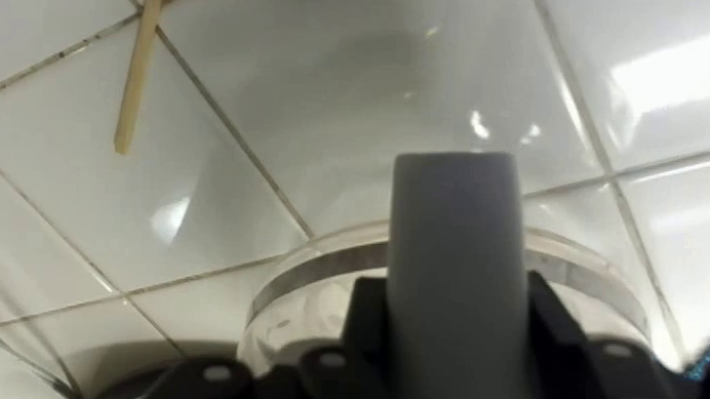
Of the spot at pixel 646,22 and the spot at pixel 188,177, the one with the larger depth is the spot at pixel 188,177.
The spot at pixel 255,257 lies at roughly 12.2 inches from the camera.
Relative to the camera, the spot at pixel 146,83 is deeper than the spot at pixel 492,303 by 4.1 inches.
The spot at pixel 257,277 has a depth from the camera of 12.6 inches.
The range from the camera to the spot at pixel 649,389 is 4.6 inches.
